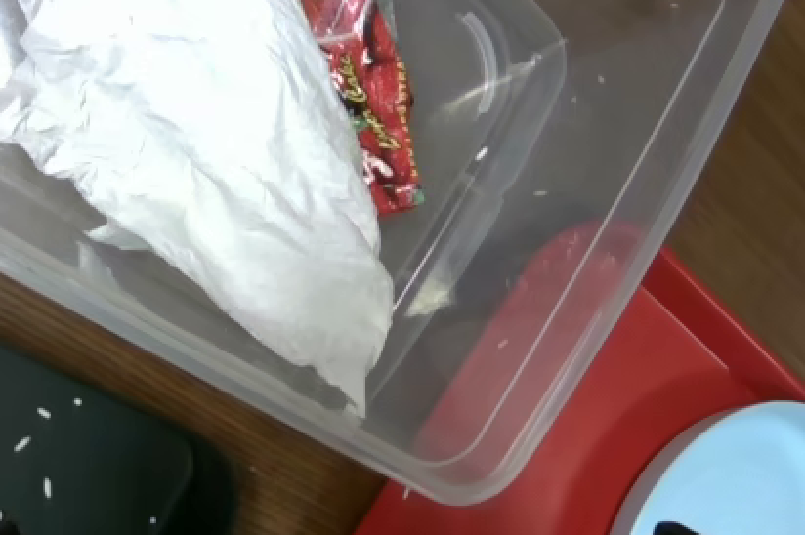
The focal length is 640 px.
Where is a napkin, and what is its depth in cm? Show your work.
Location: (221, 174)
Edges: (152, 250), (307, 20)
Span in the image = sqrt((307 - 152)^2 + (250 - 20)^2) = 277 px
Physical span ≈ 8.4 cm
Depth = focal length * physical span / span in the image = 640 * 8.4 / 277 = 19.4 cm
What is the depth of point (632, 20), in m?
0.214
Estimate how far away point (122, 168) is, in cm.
18.8
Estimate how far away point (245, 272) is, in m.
0.189
